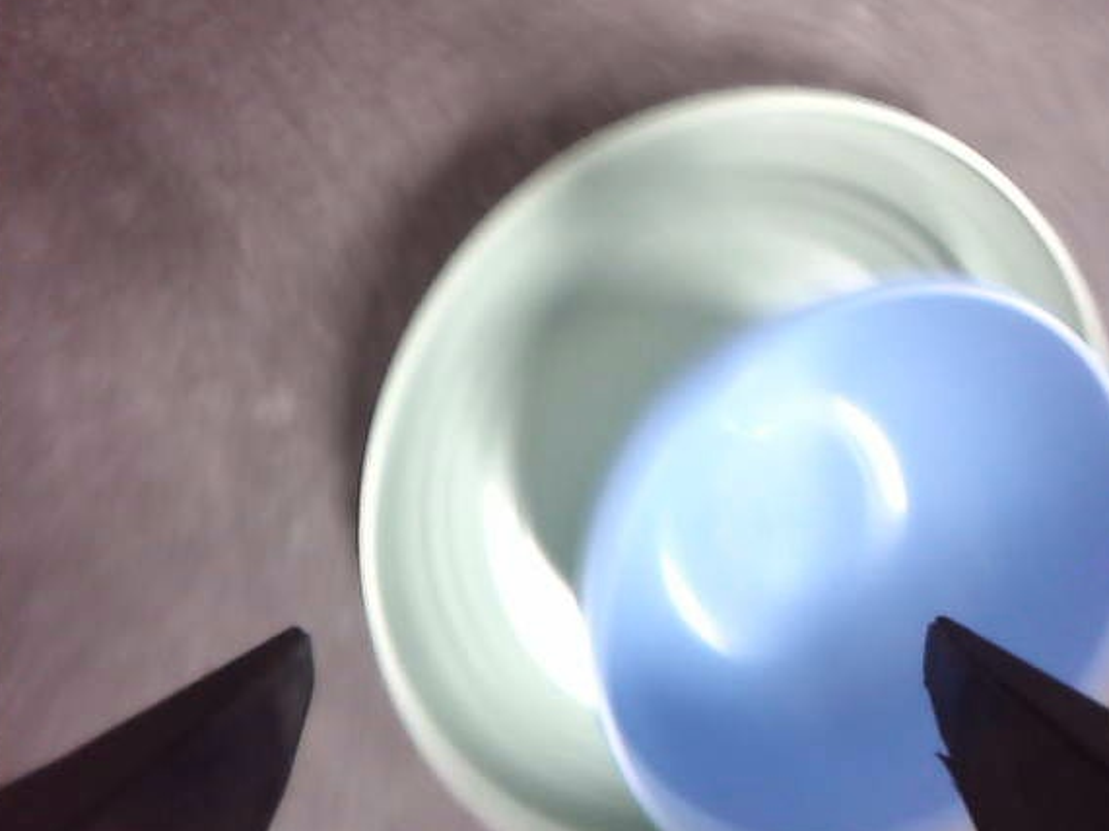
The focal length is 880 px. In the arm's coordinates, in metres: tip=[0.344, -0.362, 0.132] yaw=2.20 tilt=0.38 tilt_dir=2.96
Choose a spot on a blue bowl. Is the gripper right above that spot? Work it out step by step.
Blue bowl: pixel (907, 453)
Where the gripper would land: (516, 517)
Error right in the image ≈ 0.105 m
Error up in the image ≈ 0.013 m
Image right, in the arm's axes = (cos(yaw), sin(yaw)) = (cos(2.20), sin(2.20)) = (-0.589, 0.808)
Image up, in the arm's axes = (-sin(yaw), cos(yaw)) = (-0.808, -0.589)
Move = error right · image right + error up · image up = 0.105 · (-0.589, 0.808) + 0.013 · (-0.808, -0.589) = (-0.072, 0.077) m
Goal = tip + move = (0.344, -0.362) + (-0.072, 0.077) = (0.272, -0.285) m
Distance to move = √((-0.072)² + 0.077²) = 0.105 m
Lined up (within 0.02 m)? 0.105 ≥ 0.02, so no
